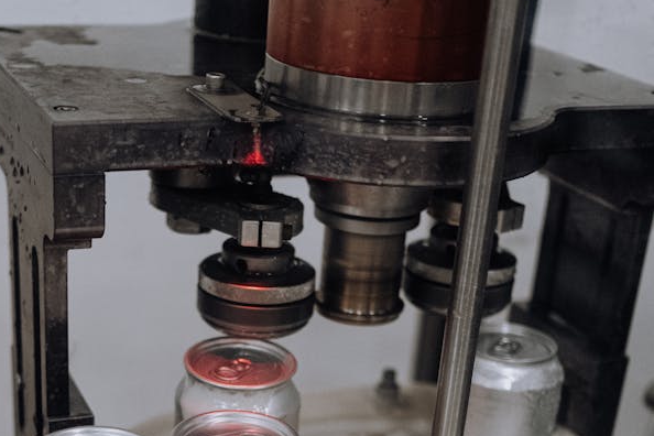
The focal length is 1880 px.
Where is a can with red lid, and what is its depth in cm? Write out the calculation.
Location: (238, 379)
Opposite edges: (184, 377), (294, 384)
Size in the image = sqrt((294 - 184)^2 + (384 - 377)^2) = 110 px
True size ≈ 5.1 cm
Depth = focal length * true size / size in the image = 1880 * 5.1 / 110 = 87.2 cm
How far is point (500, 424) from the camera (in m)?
0.940
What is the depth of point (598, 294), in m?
1.034
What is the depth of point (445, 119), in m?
0.851
